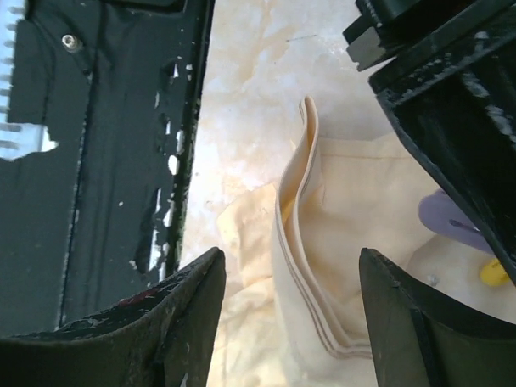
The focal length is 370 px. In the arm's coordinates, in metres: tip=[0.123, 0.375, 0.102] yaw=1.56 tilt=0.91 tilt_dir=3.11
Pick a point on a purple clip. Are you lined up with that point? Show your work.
Purple clip: pixel (442, 216)
Going straight down, the gripper lands at: (292, 243)
Gap right in the picture: about 0.055 m
Gap up in the picture: about 0.016 m
Picture right, in the arm's axes = (cos(yaw), sin(yaw)) = (cos(1.56), sin(1.56)) = (0.011, 1.000)
Picture up, in the arm's axes = (-sin(yaw), cos(yaw)) = (-1.000, 0.011)
Move = gap right * picture right + gap up * picture up = 0.055 * (0.011, 1.000) + 0.016 * (-1.000, 0.011) = (-0.015, 0.055) m
Goal = tip + move = (0.123, 0.375) + (-0.015, 0.055) = (0.108, 0.430) m
Distance to move = sqrt((-0.015)^2 + 0.055^2) = 0.057 m
Lined up (within 0.02 m)? 0.057 >= 0.02, so no
